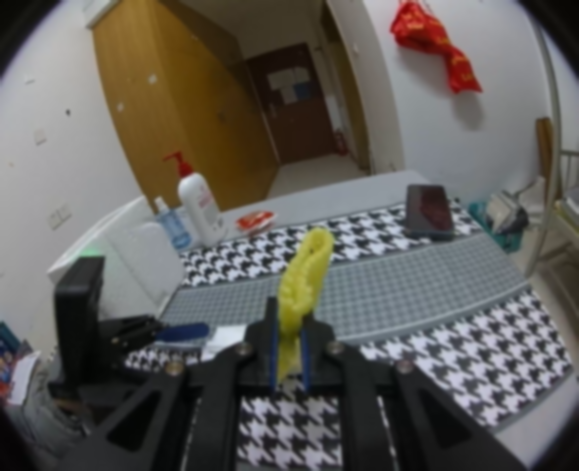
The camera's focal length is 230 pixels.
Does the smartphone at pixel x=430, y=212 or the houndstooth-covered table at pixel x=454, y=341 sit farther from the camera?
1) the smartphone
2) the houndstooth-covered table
1
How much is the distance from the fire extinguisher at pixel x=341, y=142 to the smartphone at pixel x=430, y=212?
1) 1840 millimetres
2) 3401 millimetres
2
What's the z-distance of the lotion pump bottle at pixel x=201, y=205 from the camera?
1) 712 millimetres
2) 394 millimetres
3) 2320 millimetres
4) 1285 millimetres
2
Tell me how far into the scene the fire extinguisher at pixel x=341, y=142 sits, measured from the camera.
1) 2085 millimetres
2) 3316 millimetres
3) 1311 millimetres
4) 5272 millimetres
2
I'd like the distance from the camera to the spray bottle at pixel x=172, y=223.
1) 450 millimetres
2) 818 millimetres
1
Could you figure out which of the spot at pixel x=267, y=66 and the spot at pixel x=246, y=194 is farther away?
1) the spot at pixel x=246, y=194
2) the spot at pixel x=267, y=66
2
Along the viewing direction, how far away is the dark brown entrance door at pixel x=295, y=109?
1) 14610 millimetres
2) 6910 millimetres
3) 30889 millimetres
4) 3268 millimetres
4
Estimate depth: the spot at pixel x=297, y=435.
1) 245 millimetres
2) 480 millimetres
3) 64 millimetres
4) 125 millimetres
4
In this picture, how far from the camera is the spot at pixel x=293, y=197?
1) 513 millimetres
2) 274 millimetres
1
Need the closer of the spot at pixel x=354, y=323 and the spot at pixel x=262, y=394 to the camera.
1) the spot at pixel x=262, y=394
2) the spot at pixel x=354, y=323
1
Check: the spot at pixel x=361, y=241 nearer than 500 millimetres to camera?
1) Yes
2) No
1
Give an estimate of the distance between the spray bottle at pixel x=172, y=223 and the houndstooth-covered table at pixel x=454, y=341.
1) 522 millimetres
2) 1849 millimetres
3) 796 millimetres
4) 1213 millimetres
1
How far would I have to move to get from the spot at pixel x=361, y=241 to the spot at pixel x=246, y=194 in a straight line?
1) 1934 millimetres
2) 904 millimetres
1
